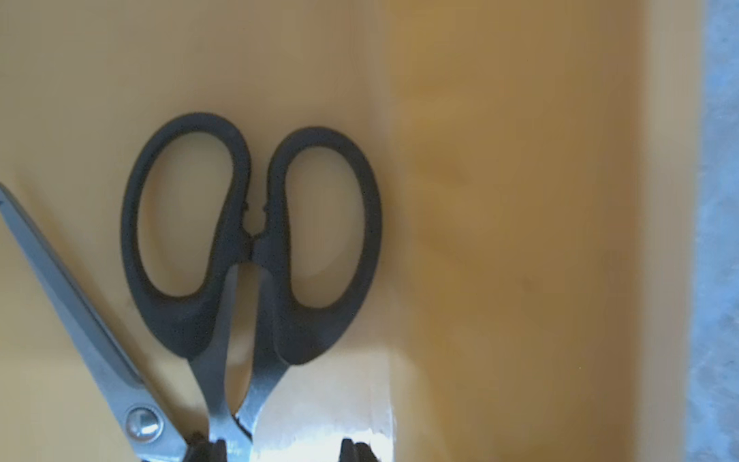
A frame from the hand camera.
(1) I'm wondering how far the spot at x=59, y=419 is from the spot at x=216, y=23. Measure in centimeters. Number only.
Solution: 10.1
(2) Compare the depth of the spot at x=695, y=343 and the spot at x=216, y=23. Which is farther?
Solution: spot at x=695, y=343
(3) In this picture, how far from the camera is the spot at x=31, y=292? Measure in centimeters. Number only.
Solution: 10.0
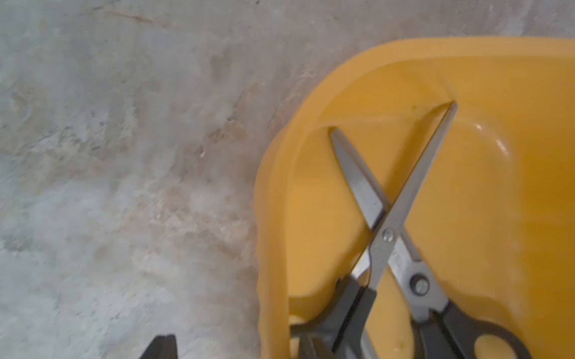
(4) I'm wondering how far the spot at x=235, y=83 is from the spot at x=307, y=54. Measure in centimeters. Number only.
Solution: 3.8
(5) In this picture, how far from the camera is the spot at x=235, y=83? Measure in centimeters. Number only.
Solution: 15.3
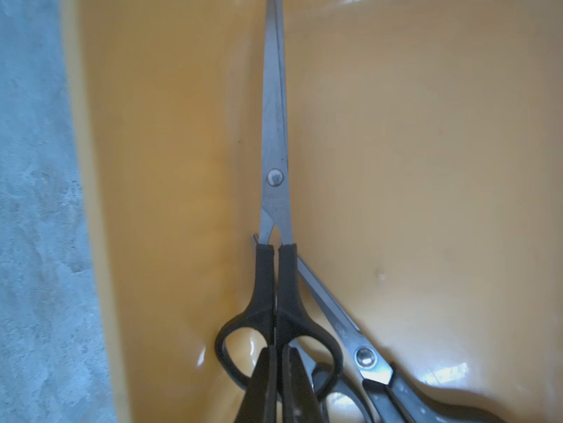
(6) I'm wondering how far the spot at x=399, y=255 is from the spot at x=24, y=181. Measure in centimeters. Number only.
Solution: 21.9
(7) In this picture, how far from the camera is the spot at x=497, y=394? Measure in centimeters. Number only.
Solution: 9.5
